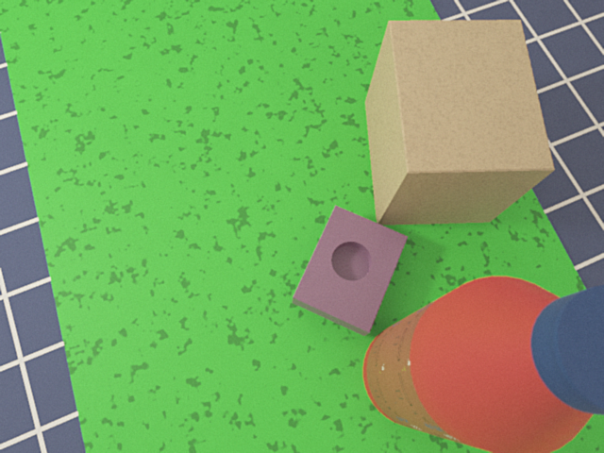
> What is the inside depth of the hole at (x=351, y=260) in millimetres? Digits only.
9
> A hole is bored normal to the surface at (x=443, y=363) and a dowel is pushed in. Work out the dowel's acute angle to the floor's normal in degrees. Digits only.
65
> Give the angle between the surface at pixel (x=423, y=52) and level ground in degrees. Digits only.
0
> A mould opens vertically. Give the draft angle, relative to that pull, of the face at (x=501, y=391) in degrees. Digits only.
25
